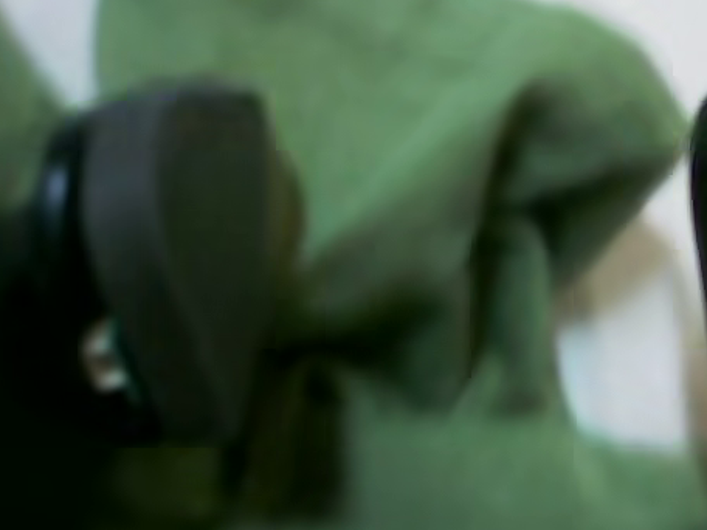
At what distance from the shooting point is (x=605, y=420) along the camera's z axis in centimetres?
16.0

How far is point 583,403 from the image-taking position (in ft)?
0.524

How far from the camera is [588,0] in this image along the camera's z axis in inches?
5.84

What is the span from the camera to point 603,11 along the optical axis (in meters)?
0.148

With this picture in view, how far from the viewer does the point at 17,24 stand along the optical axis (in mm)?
139

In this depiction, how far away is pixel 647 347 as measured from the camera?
0.158 meters

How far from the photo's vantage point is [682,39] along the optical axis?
147mm
